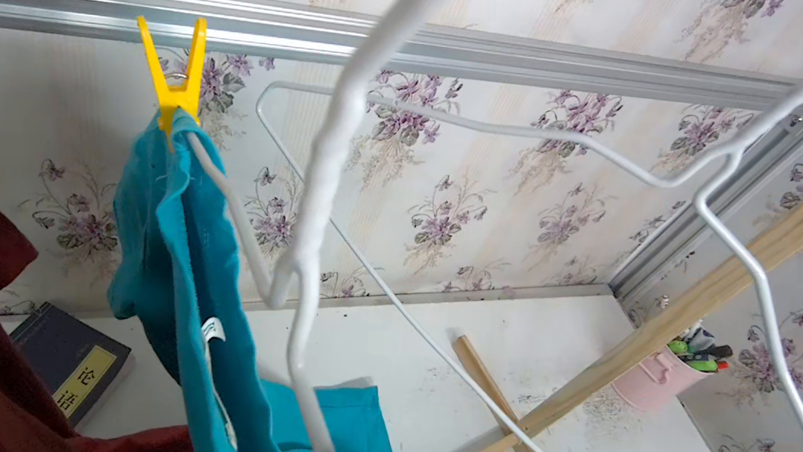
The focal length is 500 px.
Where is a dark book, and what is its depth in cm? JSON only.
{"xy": [76, 362], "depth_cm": 55.1}
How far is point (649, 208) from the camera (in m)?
0.792
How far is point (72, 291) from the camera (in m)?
0.604
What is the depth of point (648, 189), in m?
0.755
